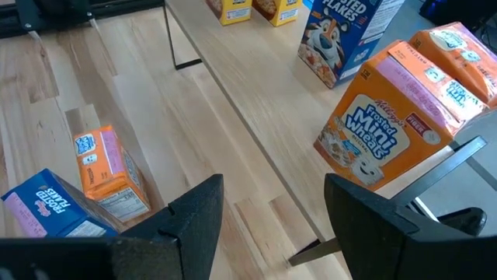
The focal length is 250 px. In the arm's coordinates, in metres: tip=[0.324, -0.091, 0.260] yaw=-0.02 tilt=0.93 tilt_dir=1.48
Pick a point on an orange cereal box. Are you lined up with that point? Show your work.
Orange cereal box: pixel (447, 43)
Where the gripper would land if lowered vertically: (241, 262)
Gap right in the image ≈ 0.129 m
Gap up in the image ≈ 0.111 m
Image right, in the arm's axes = (cos(yaw), sin(yaw)) = (cos(-0.02), sin(-0.02)) = (1.000, -0.020)
Image up, in the arm's axes = (-sin(yaw), cos(yaw)) = (0.020, 1.000)
Move = gap right · image right + gap up · image up = 0.129 · (1.000, -0.020) + 0.111 · (0.020, 1.000) = (0.131, 0.108) m
Target = tip + move = (0.324, -0.091) + (0.131, 0.108) = (0.455, 0.017) m
Distance to move = √(0.131² + 0.108²) = 0.170 m
Lined up (within 0.02 m)? 0.170 ≥ 0.02, so no
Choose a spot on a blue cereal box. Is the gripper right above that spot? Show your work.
Blue cereal box: pixel (347, 22)
Where the gripper would land if lowered vertically: (241, 262)
Gap right in the image ≈ 0.087 m
Gap up in the image ≈ 0.191 m
Image right, in the arm's axes = (cos(yaw), sin(yaw)) = (cos(-0.02), sin(-0.02)) = (1.000, -0.020)
Image up, in the arm's axes = (-sin(yaw), cos(yaw)) = (0.020, 1.000)
Move = gap right · image right + gap up · image up = 0.087 · (1.000, -0.020) + 0.191 · (0.020, 1.000) = (0.091, 0.189) m
Target = tip + move = (0.324, -0.091) + (0.091, 0.189) = (0.415, 0.098) m
Distance to move = √(0.091² + 0.189²) = 0.210 m
Lined up (within 0.02 m)? 0.210 ≥ 0.02, so no
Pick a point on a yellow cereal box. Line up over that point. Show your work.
Yellow cereal box: pixel (231, 11)
Where the gripper would land if lowered vertically: (241, 262)
Gap right in the image ≈ -0.032 m
Gap up in the image ≈ 0.286 m
Image right, in the arm's axes = (cos(yaw), sin(yaw)) = (cos(-0.02), sin(-0.02)) = (1.000, -0.020)
Image up, in the arm's axes = (-sin(yaw), cos(yaw)) = (0.020, 1.000)
Move = gap right · image right + gap up · image up = -0.032 · (1.000, -0.020) + 0.286 · (0.020, 1.000) = (-0.026, 0.287) m
Target = tip + move = (0.324, -0.091) + (-0.026, 0.287) = (0.298, 0.196) m
Distance to move = √((-0.026)² + 0.287²) = 0.288 m
Lined up before moving (within 0.02 m)? 0.288 ≥ 0.02, so no
